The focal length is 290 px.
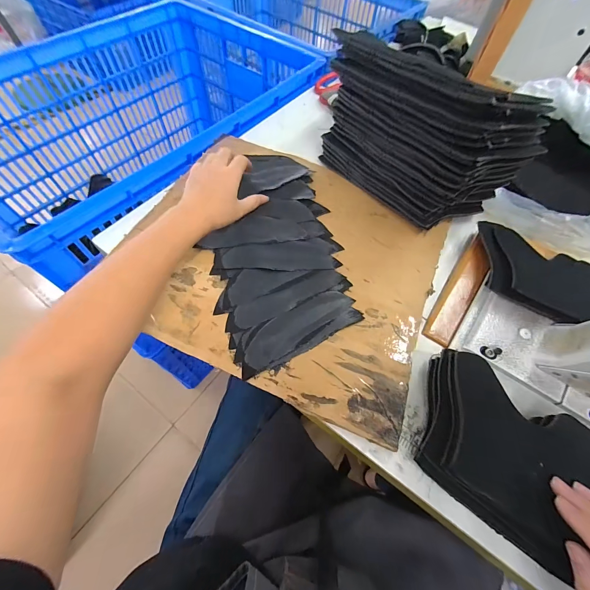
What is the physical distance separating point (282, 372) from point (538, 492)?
0.233m

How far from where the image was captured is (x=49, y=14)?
1829mm

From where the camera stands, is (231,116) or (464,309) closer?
(464,309)

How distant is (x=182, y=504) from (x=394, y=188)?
0.525 m

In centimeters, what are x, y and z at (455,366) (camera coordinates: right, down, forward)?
(15.6, 6.9, 27.9)

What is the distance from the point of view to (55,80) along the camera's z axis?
24.27 inches

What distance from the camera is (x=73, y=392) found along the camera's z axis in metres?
0.205

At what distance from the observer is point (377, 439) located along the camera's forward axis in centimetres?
27.9

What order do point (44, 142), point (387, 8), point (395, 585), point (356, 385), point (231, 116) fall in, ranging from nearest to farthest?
point (356, 385) → point (395, 585) → point (231, 116) → point (44, 142) → point (387, 8)

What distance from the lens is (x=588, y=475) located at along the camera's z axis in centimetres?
24.4

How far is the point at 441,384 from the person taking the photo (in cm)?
28.7

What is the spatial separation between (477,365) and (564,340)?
3.97 inches

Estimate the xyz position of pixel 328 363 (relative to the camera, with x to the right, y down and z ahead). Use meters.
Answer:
(0.037, 0.075, 0.312)

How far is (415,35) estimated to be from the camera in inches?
27.56

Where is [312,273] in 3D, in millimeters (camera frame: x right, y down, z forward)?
(22, -27, 361)

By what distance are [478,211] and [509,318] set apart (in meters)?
0.177

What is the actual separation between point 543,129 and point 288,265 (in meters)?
0.330

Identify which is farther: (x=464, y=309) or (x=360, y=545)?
(x=360, y=545)

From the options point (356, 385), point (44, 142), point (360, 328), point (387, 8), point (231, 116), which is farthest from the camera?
point (387, 8)

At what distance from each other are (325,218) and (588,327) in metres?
0.308

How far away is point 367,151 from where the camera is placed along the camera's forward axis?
40.2cm

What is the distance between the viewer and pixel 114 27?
654 millimetres
